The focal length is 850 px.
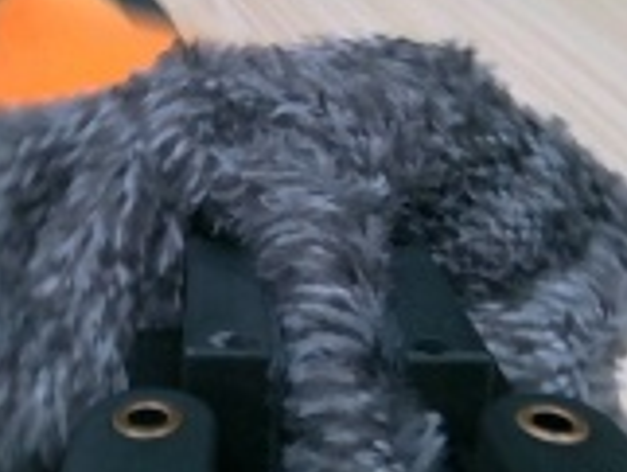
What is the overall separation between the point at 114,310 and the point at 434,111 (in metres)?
0.042

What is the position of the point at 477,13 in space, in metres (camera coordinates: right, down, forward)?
(0.070, -0.097, 0.377)

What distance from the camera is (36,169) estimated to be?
0.087 metres

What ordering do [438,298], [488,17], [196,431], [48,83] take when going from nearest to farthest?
[196,431] < [438,298] < [48,83] < [488,17]

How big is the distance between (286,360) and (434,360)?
13mm

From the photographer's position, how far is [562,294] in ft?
0.326

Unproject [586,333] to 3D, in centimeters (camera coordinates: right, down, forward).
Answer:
(3.0, 1.1, 9.7)

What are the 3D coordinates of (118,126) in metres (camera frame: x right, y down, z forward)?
(-0.021, -0.012, 0.090)

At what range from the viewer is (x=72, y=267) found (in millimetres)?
85

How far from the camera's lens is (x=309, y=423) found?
7.5cm

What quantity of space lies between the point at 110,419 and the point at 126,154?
0.032 meters

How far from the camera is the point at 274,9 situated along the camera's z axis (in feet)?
1.192

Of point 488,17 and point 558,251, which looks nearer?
point 558,251

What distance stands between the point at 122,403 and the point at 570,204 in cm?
5.8

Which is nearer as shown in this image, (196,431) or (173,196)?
(196,431)

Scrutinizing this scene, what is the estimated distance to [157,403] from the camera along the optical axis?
6.9 cm

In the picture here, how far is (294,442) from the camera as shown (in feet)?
0.244

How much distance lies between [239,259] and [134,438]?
0.026 metres

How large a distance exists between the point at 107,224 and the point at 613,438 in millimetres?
51

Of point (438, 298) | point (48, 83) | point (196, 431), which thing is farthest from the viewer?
point (48, 83)

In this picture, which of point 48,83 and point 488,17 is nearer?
point 48,83

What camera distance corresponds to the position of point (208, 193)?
0.290 feet

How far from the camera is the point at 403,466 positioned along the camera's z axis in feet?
0.242
